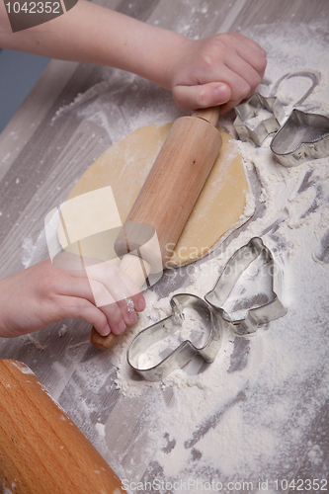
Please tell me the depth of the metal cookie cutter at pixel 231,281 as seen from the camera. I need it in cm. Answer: Approximately 43.8 cm.
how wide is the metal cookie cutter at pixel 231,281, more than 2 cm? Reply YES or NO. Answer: YES
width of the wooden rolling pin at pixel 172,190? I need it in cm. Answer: roughly 4.2 cm
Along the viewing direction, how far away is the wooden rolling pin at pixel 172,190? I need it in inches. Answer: Approximately 17.4 in.
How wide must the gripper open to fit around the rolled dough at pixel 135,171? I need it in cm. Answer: I'd estimate 13.4 cm.
